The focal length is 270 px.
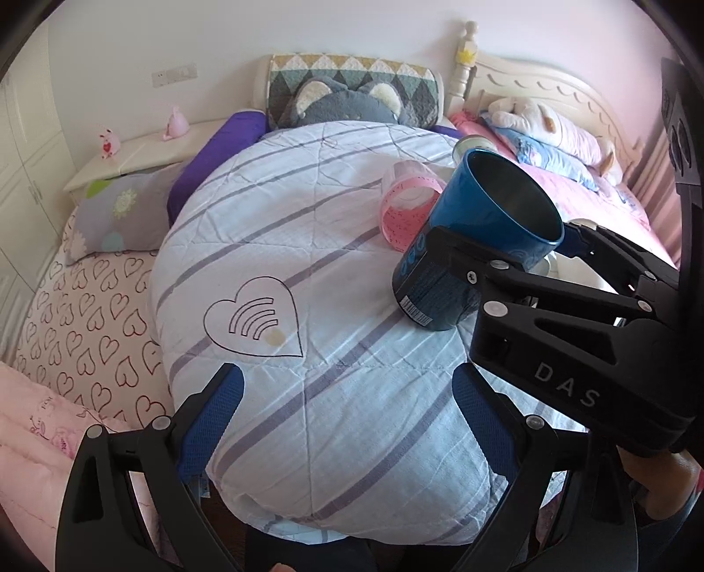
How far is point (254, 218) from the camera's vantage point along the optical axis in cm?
22.7

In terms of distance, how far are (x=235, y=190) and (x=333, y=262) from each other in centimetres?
14.1

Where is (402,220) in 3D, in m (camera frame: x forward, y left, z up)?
(0.209, -0.045, 0.055)

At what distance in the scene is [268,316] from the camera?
0.560 ft

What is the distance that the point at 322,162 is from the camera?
302 millimetres

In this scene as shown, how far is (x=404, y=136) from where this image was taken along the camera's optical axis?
386 millimetres

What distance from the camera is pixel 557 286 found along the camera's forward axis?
0.073m

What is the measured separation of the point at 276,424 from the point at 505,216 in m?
0.153

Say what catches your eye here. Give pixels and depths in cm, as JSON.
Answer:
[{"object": "striped quilt", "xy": [253, 319], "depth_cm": 16.8}, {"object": "blue cup", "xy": [469, 210], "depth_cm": 11.0}, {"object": "pink cup", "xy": [407, 207], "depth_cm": 20.2}]

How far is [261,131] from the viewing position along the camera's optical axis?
764mm

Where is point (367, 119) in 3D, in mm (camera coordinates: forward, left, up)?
(771, -71, 565)

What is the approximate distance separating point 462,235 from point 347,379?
101mm

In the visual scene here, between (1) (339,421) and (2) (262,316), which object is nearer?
(1) (339,421)

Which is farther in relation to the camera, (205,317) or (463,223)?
(205,317)

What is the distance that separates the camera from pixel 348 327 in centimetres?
17.3

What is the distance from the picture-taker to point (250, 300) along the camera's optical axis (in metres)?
0.177

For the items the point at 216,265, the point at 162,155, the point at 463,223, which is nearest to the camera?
the point at 463,223

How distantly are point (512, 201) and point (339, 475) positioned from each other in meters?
0.182
